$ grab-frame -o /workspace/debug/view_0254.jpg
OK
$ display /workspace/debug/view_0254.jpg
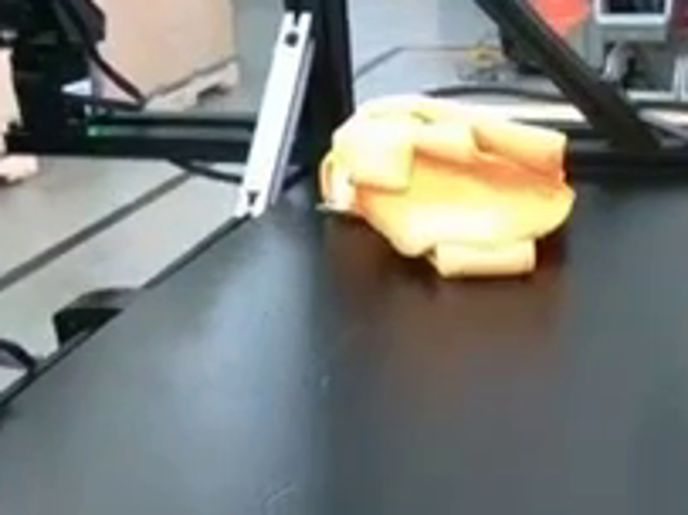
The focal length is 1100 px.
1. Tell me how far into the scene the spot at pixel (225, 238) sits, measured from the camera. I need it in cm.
64.8
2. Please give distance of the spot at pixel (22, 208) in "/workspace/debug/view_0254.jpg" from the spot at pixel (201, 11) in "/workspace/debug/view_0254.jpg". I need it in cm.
93.2
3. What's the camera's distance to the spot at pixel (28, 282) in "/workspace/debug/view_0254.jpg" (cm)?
268.2
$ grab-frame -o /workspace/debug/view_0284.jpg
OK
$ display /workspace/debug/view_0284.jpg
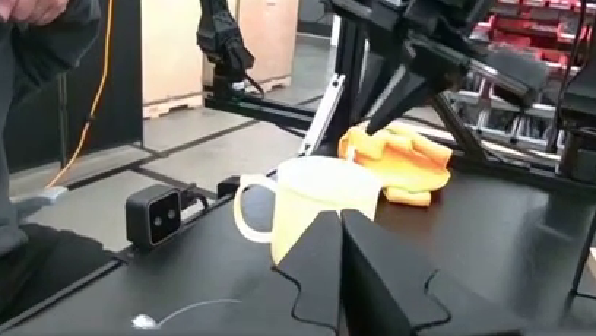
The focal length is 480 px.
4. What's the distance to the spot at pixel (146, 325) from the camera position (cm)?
33.3
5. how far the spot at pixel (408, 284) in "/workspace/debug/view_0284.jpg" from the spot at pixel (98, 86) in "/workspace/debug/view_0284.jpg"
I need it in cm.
292.9
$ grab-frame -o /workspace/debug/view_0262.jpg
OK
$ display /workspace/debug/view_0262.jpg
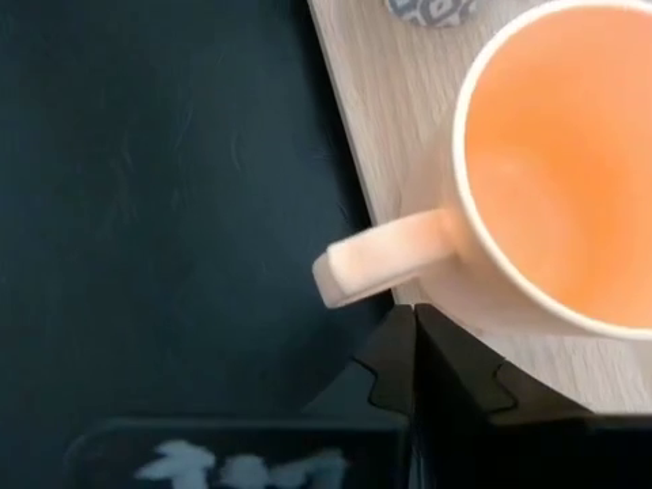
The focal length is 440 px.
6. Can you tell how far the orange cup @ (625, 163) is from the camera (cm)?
13.8
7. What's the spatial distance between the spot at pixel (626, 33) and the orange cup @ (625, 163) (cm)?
4.6
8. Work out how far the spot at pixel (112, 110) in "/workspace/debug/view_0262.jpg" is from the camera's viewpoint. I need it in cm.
23.9
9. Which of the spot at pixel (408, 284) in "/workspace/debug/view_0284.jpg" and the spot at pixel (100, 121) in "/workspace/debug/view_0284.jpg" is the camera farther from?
spot at pixel (100, 121) in "/workspace/debug/view_0284.jpg"
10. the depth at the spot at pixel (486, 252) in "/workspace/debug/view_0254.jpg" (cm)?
56.2
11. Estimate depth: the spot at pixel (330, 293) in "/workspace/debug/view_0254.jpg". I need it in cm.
56.5
